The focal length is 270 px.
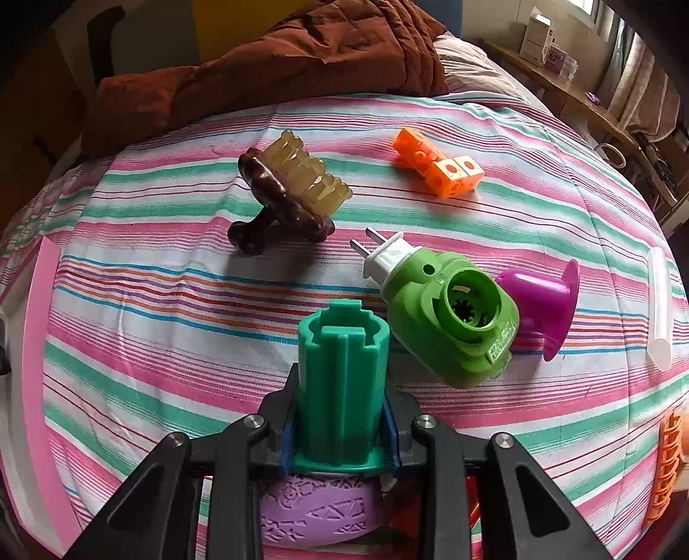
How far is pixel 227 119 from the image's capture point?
0.210 m

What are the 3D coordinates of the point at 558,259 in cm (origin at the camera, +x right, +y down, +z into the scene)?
(16.3, -3.0, 14.4)

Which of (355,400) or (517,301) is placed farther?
(517,301)

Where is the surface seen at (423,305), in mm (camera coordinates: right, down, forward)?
(33, 2, 99)

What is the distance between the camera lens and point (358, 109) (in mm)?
208

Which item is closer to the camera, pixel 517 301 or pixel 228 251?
pixel 517 301

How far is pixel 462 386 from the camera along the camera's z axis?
98mm

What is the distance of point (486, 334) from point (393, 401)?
0.043m

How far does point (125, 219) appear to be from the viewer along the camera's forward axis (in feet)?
0.534

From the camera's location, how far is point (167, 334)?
0.416 ft

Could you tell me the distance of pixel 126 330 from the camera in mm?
127

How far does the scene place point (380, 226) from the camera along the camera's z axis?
15.4cm

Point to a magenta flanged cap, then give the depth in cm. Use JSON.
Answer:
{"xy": [543, 302], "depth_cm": 10.1}

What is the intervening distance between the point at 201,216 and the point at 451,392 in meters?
0.188

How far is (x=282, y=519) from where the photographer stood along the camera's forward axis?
73 millimetres

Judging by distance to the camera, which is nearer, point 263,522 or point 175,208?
point 263,522

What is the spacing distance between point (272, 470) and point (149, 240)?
0.176 meters

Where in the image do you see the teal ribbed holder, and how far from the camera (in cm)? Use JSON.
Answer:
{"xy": [342, 366], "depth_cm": 7.6}

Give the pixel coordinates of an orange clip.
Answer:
(668,465)

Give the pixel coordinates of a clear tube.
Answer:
(659, 310)

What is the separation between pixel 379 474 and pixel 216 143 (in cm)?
26.7
